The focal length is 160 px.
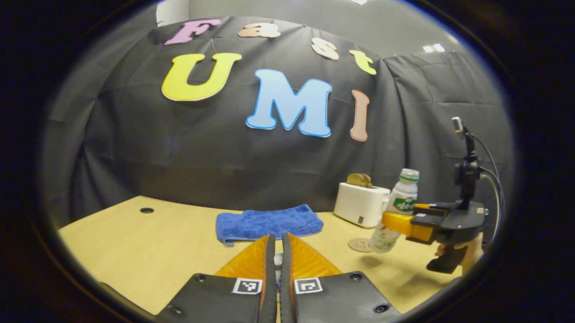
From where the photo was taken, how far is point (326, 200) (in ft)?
2.328

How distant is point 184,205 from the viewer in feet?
1.787

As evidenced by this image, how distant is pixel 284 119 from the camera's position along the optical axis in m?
0.637

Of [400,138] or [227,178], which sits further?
[400,138]

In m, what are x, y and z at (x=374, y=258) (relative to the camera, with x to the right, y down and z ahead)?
(0.238, 0.287, 0.288)

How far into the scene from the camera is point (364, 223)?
0.507 meters

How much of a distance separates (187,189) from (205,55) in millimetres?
745

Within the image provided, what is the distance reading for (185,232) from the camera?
1.107 feet

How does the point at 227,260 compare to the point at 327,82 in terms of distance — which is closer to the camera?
the point at 227,260

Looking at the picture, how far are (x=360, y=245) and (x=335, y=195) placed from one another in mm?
365

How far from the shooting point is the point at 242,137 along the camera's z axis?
1.947ft

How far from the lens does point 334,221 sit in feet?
1.938

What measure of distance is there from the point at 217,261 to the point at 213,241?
0.094 meters

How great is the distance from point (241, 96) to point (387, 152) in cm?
86.0

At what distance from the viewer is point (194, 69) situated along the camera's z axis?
512 millimetres

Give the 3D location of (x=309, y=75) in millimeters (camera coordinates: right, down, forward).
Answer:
(120, -496, 682)

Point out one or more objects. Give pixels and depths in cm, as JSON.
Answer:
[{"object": "coaster", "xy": [359, 244], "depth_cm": 37.4}, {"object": "towel", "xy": [268, 224], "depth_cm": 44.9}]

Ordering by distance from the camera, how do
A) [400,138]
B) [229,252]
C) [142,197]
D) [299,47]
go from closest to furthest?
[229,252] < [142,197] < [299,47] < [400,138]
